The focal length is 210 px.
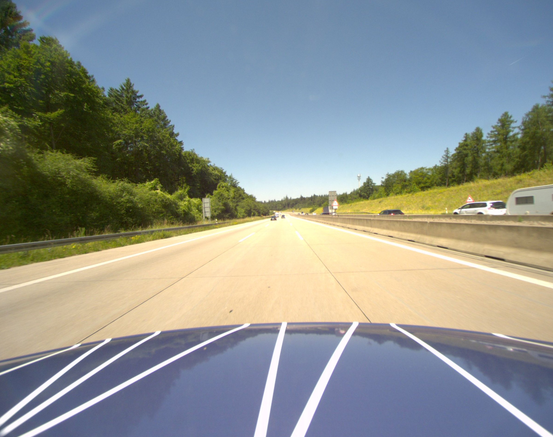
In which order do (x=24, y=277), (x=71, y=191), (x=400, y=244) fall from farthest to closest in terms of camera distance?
1. (x=71, y=191)
2. (x=400, y=244)
3. (x=24, y=277)

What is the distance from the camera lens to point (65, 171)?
13.7m

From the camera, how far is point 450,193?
4131 centimetres

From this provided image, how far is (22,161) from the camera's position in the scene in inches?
433

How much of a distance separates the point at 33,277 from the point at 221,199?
150ft

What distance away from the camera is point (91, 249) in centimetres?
1112

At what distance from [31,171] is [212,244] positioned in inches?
380

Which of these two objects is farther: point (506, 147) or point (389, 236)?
point (506, 147)

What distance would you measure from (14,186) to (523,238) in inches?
835

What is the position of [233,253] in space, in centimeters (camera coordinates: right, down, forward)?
(-192, 158, 952)

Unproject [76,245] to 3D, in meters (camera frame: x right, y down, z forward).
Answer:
(-9.76, 1.34, 10.73)

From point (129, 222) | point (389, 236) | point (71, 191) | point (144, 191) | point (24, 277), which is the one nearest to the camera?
point (24, 277)

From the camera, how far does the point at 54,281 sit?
6271mm

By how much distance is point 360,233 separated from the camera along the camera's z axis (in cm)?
1535

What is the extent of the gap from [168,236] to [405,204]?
54704mm

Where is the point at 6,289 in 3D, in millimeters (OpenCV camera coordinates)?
(-6894, 1818, 5694)

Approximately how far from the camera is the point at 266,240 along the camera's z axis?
553 inches

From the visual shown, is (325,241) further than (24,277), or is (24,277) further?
(325,241)

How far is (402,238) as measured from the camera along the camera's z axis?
10.7 metres

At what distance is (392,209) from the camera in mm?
54437

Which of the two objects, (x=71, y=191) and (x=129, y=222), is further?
(x=129, y=222)

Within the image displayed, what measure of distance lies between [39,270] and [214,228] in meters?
21.5

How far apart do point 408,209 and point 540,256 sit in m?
50.6
